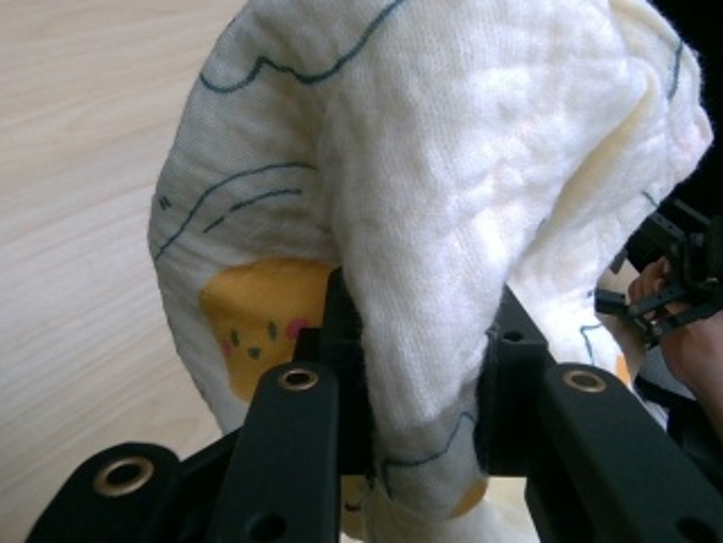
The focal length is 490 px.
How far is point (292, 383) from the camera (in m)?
0.074
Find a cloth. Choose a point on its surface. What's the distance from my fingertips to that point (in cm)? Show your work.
Where the fingertips would meet: at (410, 304), depth ≈ 11.4 cm
Cloth: at (439, 145), depth ≈ 6.8 cm
Ahead = object depth - fingertip depth = 6.8 - 11.4 = -4.6 cm
Right of the fingertips ≈ 0.0 cm
Down from the fingertips ≈ -2.5 cm
Distance = √(ahead² + right² + down²) = √((-4.6)² + 0.0² + (-2.5)²) = 5.2 cm
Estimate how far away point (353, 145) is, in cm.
7.2
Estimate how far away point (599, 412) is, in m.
0.065
